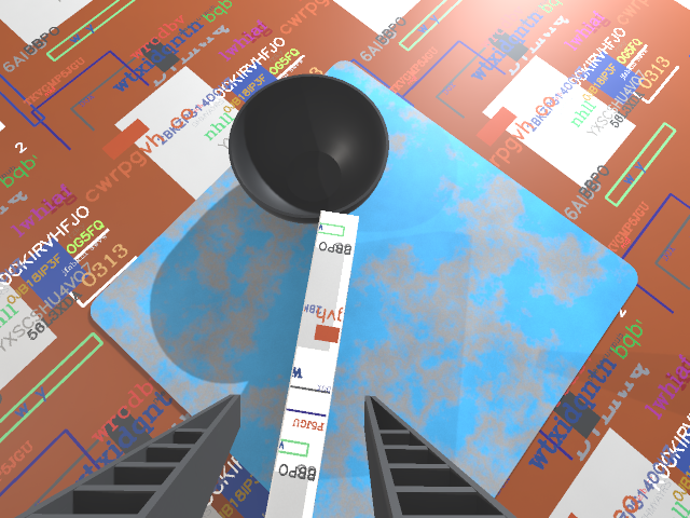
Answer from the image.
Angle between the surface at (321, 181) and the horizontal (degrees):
0
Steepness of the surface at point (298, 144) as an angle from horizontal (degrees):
36
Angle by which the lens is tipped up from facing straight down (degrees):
14
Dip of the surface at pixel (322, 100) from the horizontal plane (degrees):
68
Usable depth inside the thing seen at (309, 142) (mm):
47
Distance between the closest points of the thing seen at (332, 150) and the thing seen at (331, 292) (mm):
5
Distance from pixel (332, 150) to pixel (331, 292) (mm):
139
